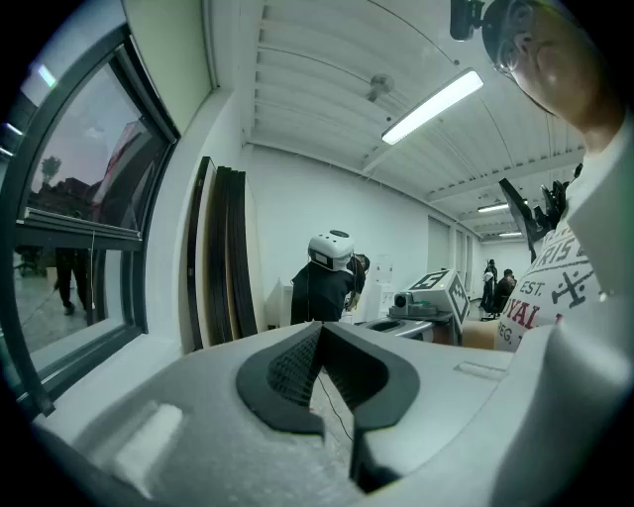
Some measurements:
Out of point (x=446, y=184) and point (x=450, y=279), which is closer in?
point (x=450, y=279)
What's the depth of point (x=451, y=221) in this frame?
12.0 ft
Pick the nearer of point (x=292, y=231) and point (x=248, y=240).
point (x=248, y=240)
What's the depth to point (x=370, y=169)?
7.9 ft
